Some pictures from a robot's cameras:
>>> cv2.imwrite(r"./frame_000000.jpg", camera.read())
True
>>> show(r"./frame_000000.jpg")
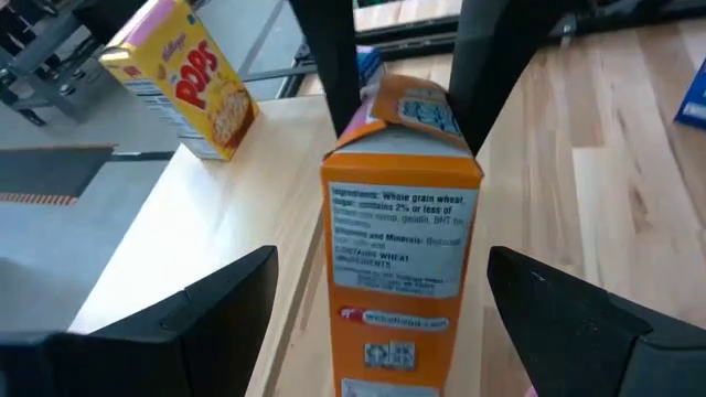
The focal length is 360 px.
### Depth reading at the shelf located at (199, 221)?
0.310 m

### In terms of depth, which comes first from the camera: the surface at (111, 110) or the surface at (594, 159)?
the surface at (594, 159)

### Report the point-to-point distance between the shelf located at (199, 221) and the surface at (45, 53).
3.336 m

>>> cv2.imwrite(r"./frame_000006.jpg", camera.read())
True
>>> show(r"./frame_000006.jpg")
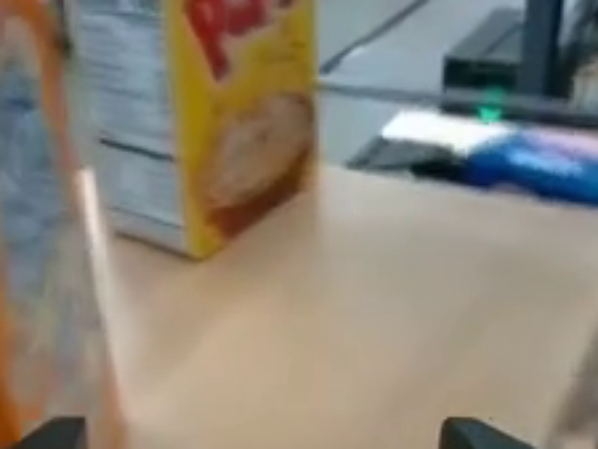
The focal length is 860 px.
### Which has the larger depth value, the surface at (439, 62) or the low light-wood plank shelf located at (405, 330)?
the surface at (439, 62)

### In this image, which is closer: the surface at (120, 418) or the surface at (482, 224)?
the surface at (120, 418)

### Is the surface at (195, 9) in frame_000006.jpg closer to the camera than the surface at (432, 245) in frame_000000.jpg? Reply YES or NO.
NO

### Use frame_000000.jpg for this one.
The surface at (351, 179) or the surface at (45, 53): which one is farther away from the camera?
the surface at (45, 53)

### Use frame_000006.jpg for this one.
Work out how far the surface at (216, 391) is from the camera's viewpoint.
0.209 m

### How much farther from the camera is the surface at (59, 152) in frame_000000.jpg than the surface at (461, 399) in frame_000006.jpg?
2.459 m

